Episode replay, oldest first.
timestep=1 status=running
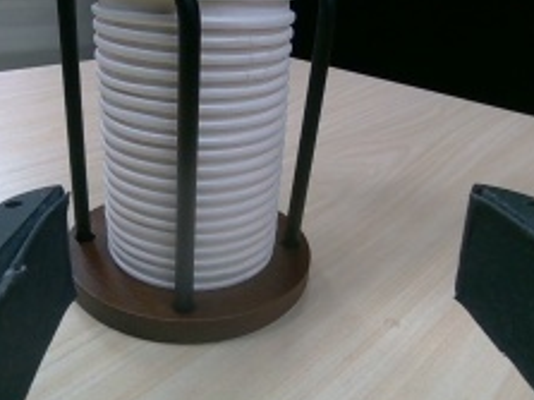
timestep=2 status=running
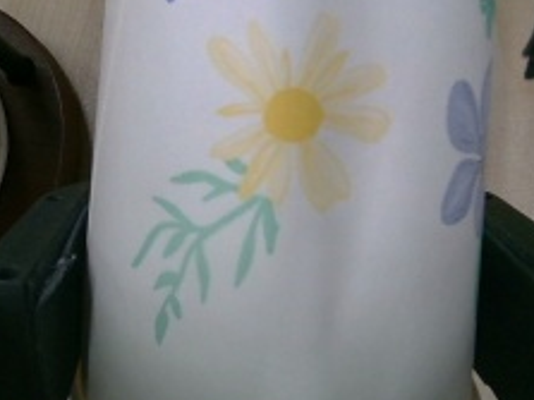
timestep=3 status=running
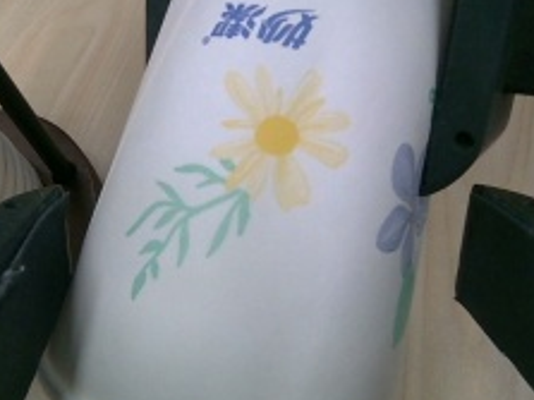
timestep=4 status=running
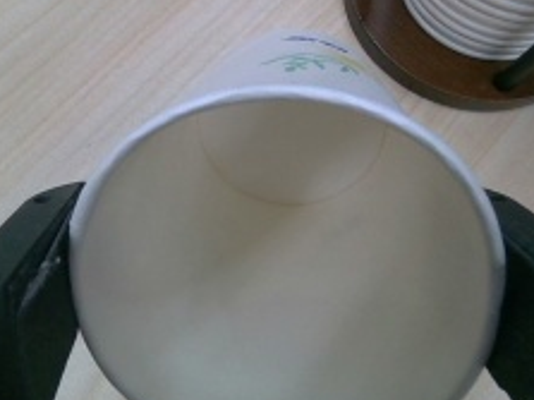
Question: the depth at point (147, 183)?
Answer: About 9.8 centimetres

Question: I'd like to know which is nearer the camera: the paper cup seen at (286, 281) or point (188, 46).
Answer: The paper cup seen at (286, 281)

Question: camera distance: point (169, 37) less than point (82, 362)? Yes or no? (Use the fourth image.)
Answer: No

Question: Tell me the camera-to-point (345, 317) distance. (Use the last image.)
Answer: About 10.1 centimetres

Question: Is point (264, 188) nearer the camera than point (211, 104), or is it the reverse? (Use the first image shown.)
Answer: Point (211, 104)

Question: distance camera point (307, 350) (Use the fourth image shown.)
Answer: About 9.8 centimetres

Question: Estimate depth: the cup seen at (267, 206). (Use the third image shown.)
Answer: About 7.0 centimetres

